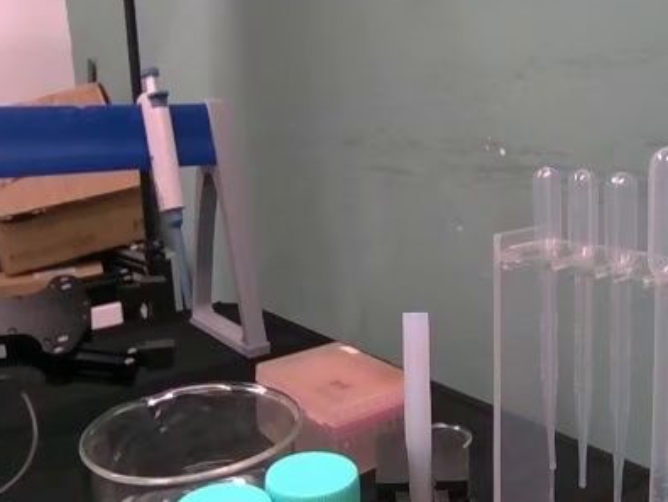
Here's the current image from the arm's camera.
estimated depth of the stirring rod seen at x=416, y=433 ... 0.161 m
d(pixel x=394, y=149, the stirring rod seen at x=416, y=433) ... 0.896 m
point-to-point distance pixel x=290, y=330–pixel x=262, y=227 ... 0.682 m
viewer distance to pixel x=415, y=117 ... 0.981 m
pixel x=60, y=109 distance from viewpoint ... 0.633 m
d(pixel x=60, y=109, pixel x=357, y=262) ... 0.630 m
